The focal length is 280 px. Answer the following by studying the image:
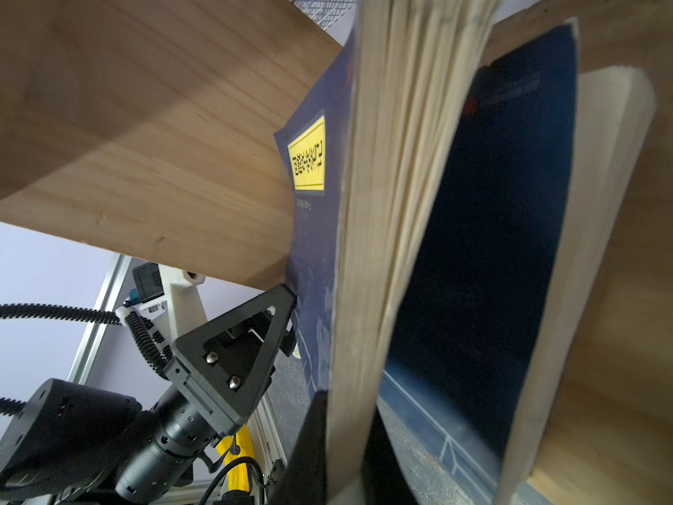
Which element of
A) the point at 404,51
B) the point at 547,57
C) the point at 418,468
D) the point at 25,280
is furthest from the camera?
the point at 25,280

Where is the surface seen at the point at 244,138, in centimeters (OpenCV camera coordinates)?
(-6.7, -7.9, 20.7)

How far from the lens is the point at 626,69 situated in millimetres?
81

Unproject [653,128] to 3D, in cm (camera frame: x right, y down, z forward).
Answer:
(10.7, -3.9, 9.2)

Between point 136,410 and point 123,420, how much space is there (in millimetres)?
11

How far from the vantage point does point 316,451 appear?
6.8cm

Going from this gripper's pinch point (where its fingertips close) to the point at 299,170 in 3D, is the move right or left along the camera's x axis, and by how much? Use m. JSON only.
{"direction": "left", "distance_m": 0.021}

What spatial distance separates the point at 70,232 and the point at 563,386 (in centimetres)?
25.2

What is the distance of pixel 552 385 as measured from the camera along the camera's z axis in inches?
3.74

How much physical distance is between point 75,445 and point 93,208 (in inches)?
6.03

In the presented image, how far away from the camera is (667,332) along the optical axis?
0.08 meters

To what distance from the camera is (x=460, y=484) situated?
3.66 inches

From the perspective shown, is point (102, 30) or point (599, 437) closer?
point (599, 437)

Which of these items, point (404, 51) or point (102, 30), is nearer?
point (404, 51)

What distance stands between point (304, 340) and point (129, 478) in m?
0.19

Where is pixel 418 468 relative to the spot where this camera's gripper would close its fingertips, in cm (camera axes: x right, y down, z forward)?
(10.1, 20.1, 25.8)

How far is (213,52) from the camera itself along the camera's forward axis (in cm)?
18.9

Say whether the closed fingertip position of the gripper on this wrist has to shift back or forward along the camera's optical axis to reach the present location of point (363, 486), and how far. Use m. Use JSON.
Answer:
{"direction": "back", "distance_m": 0.031}

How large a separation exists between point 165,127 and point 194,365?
0.475 ft

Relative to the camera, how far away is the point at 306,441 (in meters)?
0.07

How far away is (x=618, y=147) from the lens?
84 millimetres

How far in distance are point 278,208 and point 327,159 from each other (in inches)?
5.02

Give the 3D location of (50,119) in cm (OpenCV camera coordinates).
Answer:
(-15.9, -6.9, 15.8)

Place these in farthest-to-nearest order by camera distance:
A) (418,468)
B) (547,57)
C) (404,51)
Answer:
(418,468), (547,57), (404,51)

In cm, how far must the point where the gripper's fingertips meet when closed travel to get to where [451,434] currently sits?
4.1

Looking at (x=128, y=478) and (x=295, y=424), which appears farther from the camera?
(x=295, y=424)

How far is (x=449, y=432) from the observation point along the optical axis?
0.10 meters
